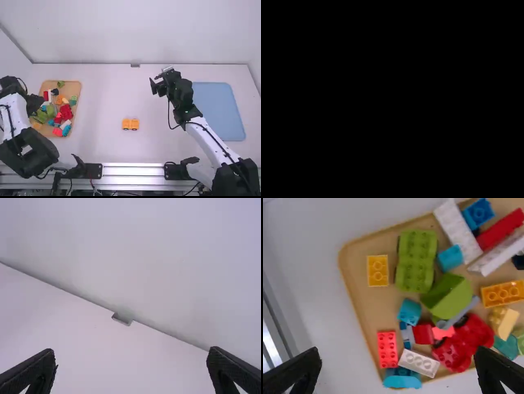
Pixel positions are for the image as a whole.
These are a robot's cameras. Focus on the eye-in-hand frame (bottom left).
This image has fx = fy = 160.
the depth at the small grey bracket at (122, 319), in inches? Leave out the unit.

20.5

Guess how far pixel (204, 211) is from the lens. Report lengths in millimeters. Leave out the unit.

305

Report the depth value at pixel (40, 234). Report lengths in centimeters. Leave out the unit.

51.4

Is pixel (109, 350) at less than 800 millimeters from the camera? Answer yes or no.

yes

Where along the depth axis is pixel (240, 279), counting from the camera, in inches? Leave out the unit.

13.6

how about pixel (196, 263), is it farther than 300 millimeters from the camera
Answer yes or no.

yes

